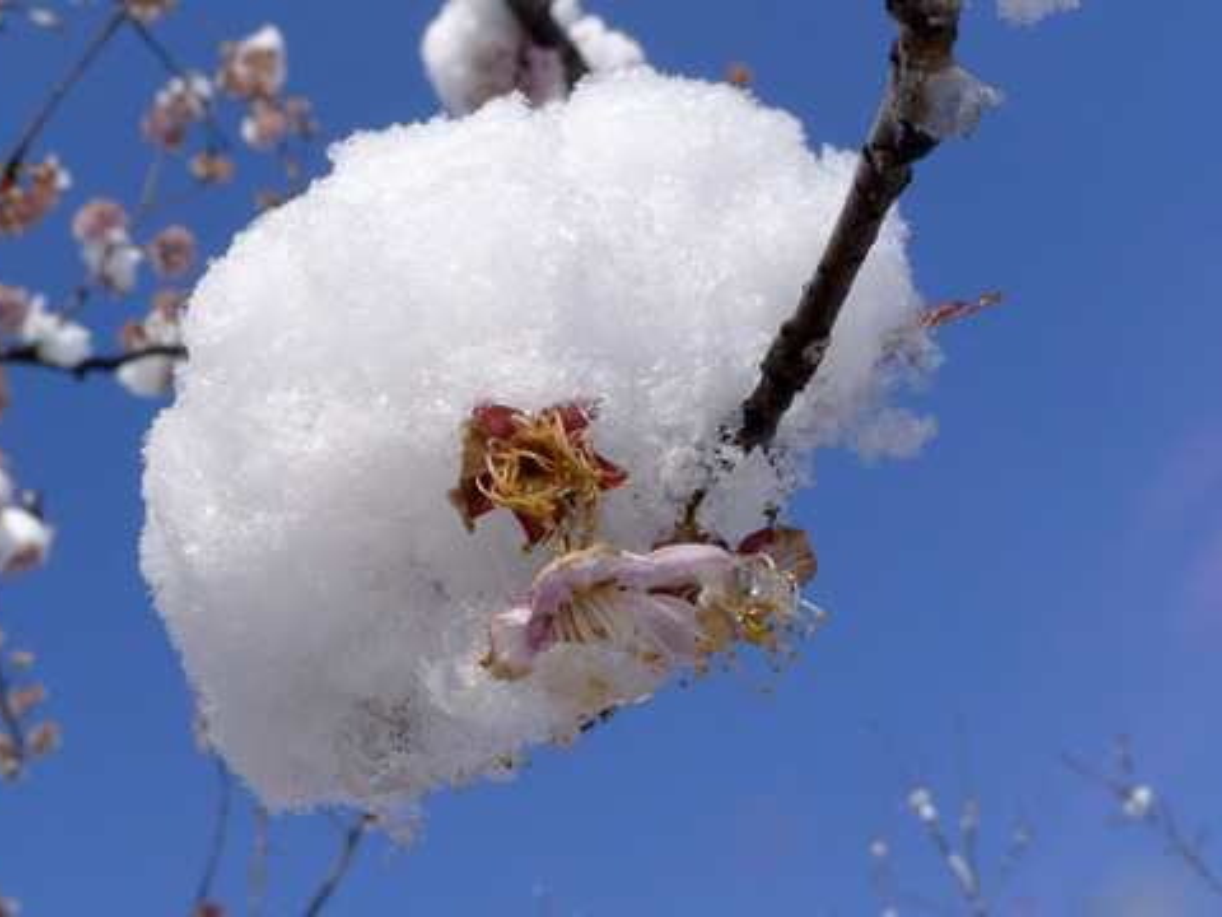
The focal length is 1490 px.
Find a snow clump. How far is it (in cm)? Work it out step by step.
Location: (446, 332)
Edge pixels: (187, 668), (798, 126)
Size in the image = sqrt((798 - 187)**2 + (668 - 126)**2) = 817 px
Real size ~ 9.2 cm
Distance = focal length * real size / size in the image = 1490 * 9.2 / 817 = 16.8 cm
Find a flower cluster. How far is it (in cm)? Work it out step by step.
Location: (617, 589)
Edge pixels: (462, 472), (777, 671)
Size in the image = sqrt((777 - 462)**2 + (671 - 472)**2) = 373 px
Real size ~ 4.0 cm
Distance = focal length * real size / size in the image = 1490 * 4.0 / 373 = 16.0 cm
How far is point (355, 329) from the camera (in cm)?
16.5
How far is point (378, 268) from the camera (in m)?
0.17
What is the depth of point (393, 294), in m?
0.17
